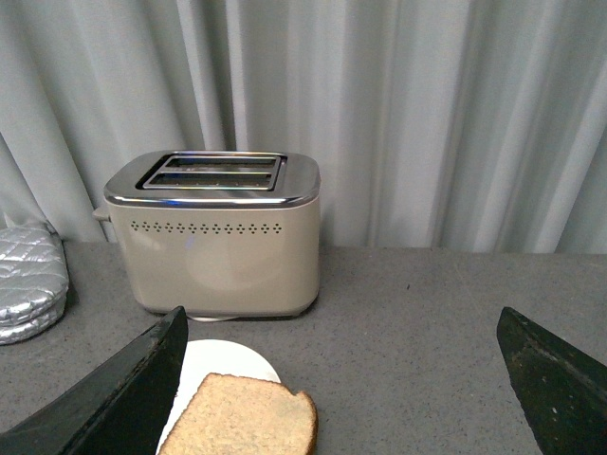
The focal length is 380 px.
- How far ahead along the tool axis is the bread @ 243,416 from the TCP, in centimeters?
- I'd say 14.6 centimeters.
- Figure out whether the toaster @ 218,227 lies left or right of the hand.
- It's left for the toaster @ 218,227.
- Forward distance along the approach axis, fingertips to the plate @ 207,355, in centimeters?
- About 23.1 centimeters, forward only.
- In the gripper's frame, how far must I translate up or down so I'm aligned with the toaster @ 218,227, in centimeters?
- The gripper should go 13.7 centimeters down.
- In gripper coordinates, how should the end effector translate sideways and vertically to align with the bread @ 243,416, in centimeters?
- You'd move 6.6 centimeters left and 26.2 centimeters down.
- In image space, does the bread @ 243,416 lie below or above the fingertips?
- In the photo, the bread @ 243,416 is below the fingertips.
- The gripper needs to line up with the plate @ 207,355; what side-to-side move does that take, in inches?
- Approximately 4.8 inches left.
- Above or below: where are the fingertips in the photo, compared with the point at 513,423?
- In the photo, the fingertips are above the point at 513,423.
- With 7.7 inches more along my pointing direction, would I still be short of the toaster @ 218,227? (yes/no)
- yes
